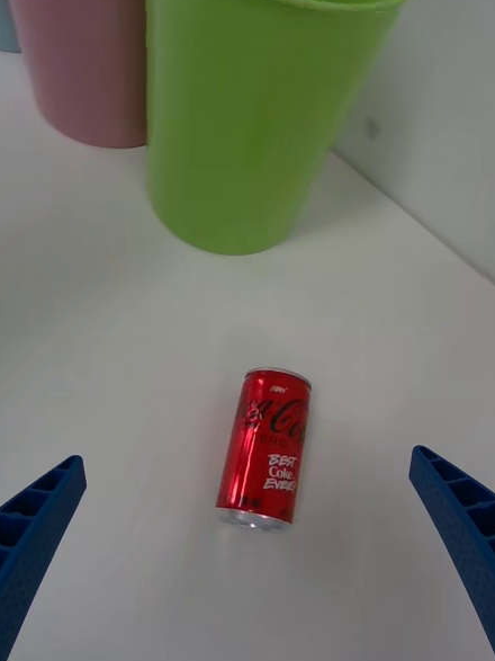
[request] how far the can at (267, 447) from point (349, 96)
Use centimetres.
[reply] 23.6 centimetres
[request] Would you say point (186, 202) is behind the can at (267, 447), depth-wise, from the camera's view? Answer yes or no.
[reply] Yes
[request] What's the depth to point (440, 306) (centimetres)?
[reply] 43.7 centimetres
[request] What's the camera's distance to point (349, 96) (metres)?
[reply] 0.290 metres
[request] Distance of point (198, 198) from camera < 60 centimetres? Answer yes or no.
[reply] Yes
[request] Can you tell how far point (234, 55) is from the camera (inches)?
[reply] 9.9 inches
